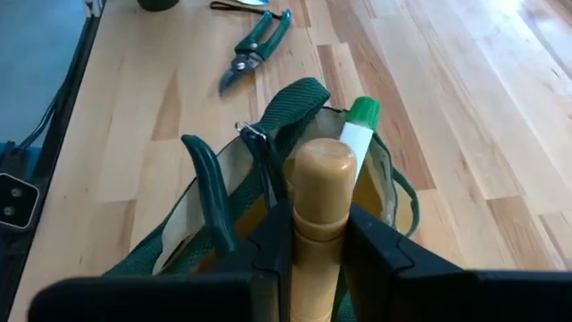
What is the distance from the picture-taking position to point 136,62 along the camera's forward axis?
0.39m

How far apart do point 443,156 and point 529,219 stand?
0.325 feet

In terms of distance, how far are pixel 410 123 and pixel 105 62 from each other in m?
0.41

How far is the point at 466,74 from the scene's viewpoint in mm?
376

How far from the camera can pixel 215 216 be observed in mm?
132

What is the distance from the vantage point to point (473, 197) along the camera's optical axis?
0.968 ft

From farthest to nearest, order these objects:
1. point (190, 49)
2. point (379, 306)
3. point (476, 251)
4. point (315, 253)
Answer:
point (190, 49), point (476, 251), point (315, 253), point (379, 306)

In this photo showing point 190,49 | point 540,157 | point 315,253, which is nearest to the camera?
point 315,253

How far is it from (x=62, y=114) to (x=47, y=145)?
0.153ft

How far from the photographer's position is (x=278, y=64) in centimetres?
38.8

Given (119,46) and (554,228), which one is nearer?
(554,228)

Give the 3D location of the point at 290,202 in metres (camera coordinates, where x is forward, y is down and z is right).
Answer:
(0.103, 0.015, 0.000)

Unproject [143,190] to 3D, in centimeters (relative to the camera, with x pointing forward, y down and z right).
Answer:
(30.3, 3.1, -15.7)

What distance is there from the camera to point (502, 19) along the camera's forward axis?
0.43 meters

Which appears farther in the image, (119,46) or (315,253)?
(119,46)

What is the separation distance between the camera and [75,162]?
1.046 feet

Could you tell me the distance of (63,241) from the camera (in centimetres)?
27.7

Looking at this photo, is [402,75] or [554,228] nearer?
[554,228]

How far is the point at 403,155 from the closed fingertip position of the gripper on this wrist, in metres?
0.24

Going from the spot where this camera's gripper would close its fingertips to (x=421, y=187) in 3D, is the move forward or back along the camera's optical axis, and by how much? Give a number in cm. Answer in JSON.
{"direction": "forward", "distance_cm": 19.1}

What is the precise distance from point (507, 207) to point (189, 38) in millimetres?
446

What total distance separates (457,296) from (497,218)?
305mm

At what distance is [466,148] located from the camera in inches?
12.69

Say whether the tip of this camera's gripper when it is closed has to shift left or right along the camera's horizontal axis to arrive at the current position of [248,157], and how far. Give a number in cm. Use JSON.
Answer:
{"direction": "left", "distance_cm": 3.3}

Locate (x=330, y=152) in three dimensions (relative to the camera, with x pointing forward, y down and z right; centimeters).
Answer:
(8.0, -0.2, 1.1)

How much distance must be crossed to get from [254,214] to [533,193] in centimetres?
31.1

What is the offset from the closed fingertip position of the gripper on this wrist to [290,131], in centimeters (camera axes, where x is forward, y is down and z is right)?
(4.4, -3.4, -1.1)
